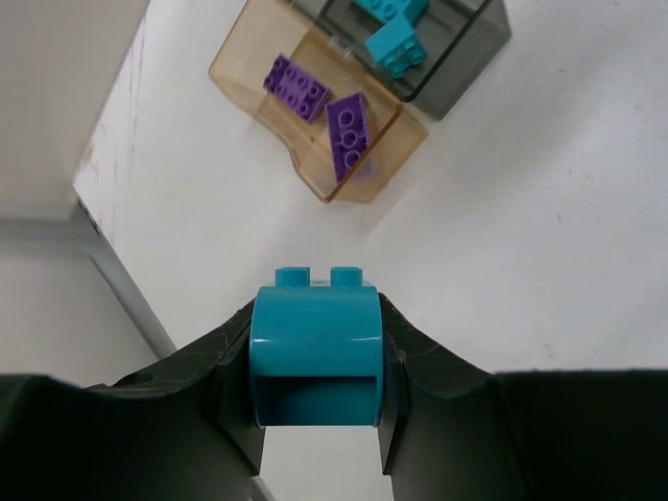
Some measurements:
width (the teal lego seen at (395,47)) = 3.0 cm.
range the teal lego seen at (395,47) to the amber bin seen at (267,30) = 11.5 cm.
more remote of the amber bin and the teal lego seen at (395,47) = The amber bin.
